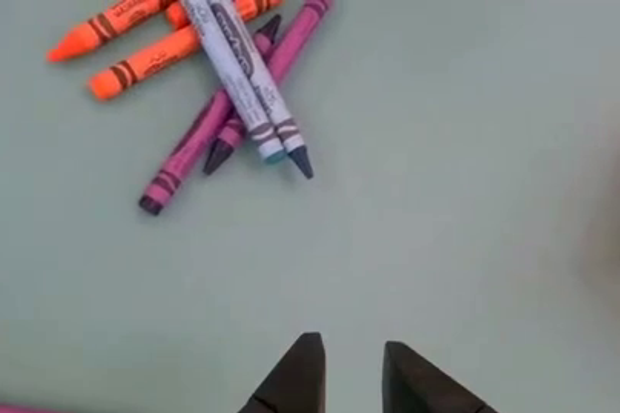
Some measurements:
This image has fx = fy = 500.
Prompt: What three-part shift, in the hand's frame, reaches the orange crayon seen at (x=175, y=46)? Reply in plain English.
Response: It needs 5.9 cm to the left, 7.1 cm up and 10.4 cm forward.

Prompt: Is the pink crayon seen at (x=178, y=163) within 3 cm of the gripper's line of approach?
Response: No.

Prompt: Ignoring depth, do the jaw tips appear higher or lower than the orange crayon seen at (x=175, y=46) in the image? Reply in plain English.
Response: The jaw tips are lower in the image.

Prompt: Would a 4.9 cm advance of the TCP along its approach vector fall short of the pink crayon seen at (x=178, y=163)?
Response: Yes.

